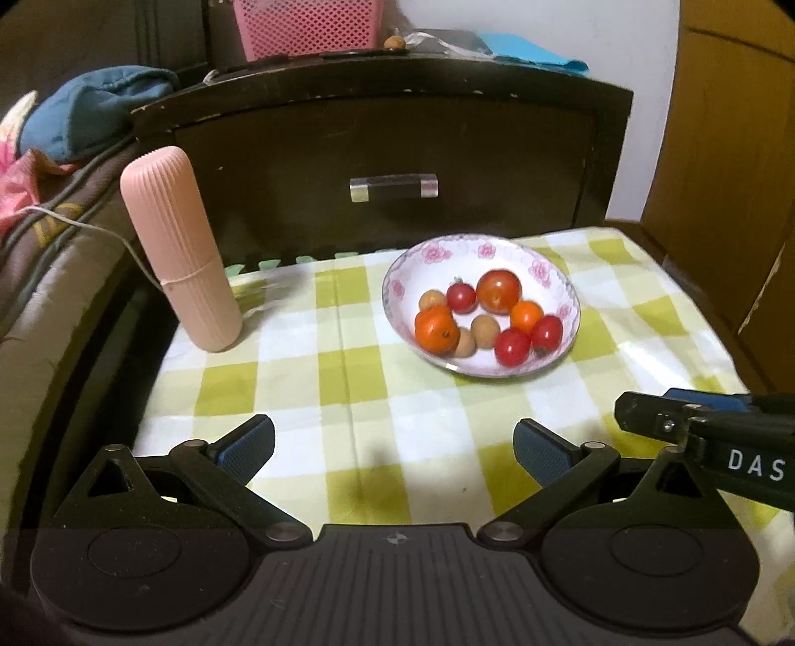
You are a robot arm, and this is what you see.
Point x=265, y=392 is 0cm above the table.
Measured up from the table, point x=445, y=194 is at 7cm.
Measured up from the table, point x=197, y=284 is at 8cm.
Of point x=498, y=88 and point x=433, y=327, point x=433, y=327 is lower.
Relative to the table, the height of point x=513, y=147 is 13cm.
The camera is 26cm above the table.
